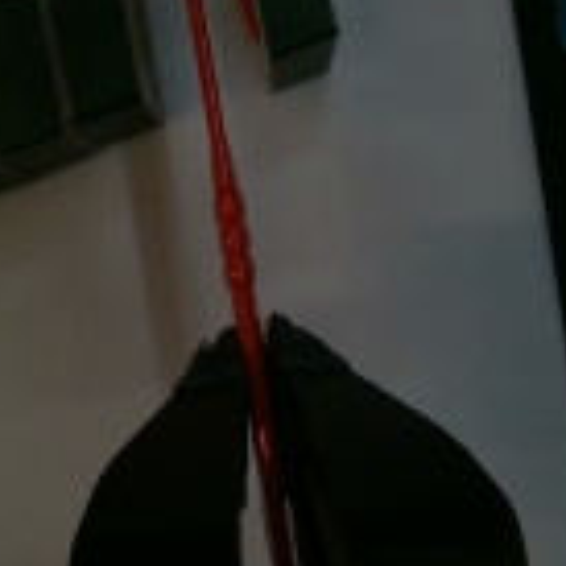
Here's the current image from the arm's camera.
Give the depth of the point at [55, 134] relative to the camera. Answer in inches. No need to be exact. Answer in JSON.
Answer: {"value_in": 6}
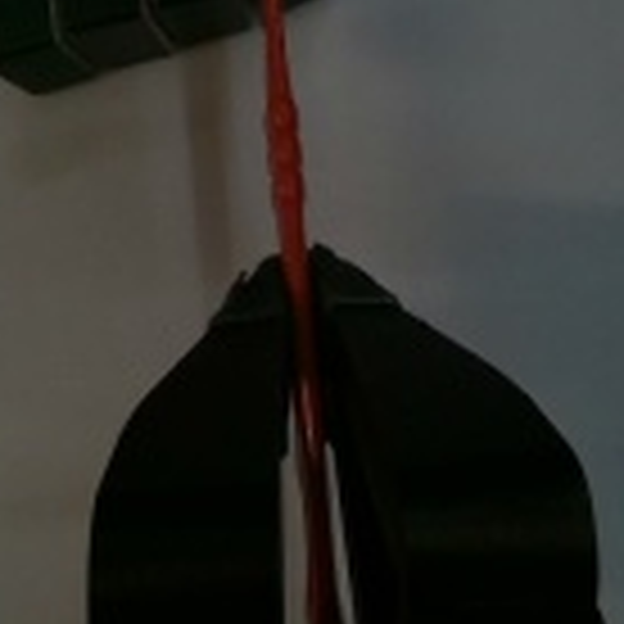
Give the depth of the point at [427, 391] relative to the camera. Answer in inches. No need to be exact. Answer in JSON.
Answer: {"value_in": 4}
